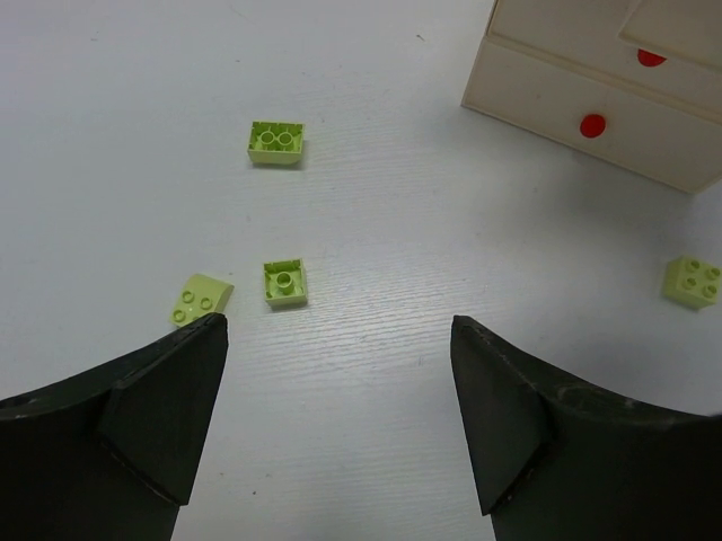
How far back from the lens is the spot at pixel (485, 282)?
Answer: 14.6 inches
How far does the spot at pixel (399, 484) sit from the spot at pixel (634, 223)?
Answer: 11.7 inches
How far off is the spot at pixel (646, 156) from the spot at pixel (227, 459)?
Answer: 16.7 inches
Does the spot at pixel (53, 192) fall at a range of less than 30 inches from the camera? (Y/N)
Answer: Y
Looking at this photo, is the spot at pixel (646, 156) farther from the camera than the spot at pixel (399, 484)? (Y/N)
Answer: Y
